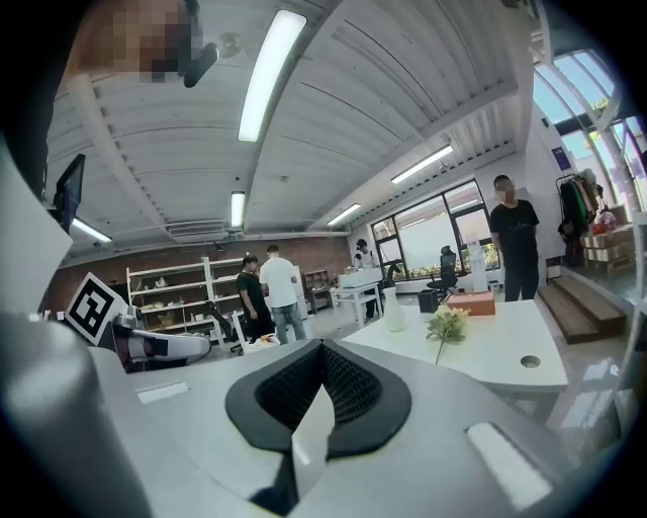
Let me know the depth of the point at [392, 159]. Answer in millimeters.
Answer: 2074 mm, roughly.
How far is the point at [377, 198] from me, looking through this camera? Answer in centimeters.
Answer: Close to 386.2 cm.
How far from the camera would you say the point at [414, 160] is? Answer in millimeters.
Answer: Looks like 2313 mm.
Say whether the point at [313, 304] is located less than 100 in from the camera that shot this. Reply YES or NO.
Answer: NO
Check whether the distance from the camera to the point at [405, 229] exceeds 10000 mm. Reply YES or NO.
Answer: NO
